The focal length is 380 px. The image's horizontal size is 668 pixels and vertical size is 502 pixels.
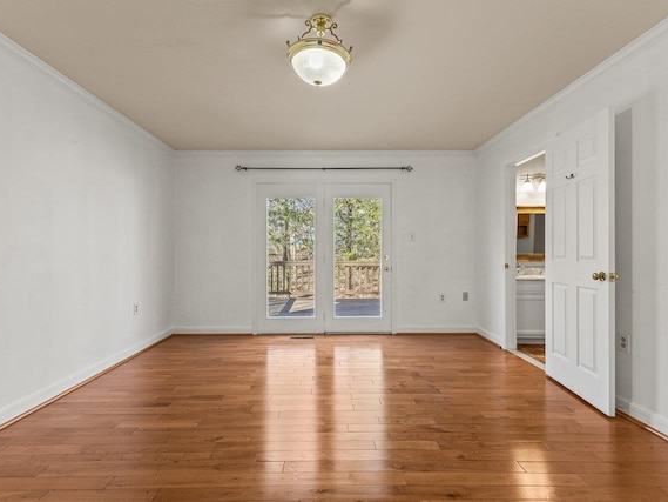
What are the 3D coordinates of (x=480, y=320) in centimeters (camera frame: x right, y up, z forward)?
(195, -92, 512)

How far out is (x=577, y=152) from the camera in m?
3.01

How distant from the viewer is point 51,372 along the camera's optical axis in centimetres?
281

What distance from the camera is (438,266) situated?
523 cm

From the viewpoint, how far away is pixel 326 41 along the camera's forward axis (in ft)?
7.42

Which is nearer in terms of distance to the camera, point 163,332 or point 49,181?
point 49,181

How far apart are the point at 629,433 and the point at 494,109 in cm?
283

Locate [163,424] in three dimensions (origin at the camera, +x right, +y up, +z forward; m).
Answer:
(-1.12, -1.14, 2.45)

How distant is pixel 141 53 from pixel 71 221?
4.89 feet

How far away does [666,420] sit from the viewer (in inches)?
94.0

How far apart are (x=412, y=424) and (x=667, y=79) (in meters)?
2.69

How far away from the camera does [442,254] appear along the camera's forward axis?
5.24m

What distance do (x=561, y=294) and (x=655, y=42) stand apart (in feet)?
6.04

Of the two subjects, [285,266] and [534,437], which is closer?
[534,437]

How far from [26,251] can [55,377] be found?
3.34ft

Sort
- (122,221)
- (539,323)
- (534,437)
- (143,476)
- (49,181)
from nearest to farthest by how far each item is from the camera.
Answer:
(143,476) < (534,437) < (49,181) < (122,221) < (539,323)

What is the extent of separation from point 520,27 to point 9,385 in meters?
3.97

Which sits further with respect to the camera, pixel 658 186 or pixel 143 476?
pixel 658 186

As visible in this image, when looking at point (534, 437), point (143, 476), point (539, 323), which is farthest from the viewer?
point (539, 323)

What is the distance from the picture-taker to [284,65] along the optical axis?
2759 millimetres

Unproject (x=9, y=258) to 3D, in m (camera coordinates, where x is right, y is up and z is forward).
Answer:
(-2.15, -0.05, 2.44)

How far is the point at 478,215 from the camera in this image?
5178 millimetres

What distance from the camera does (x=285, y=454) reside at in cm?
211
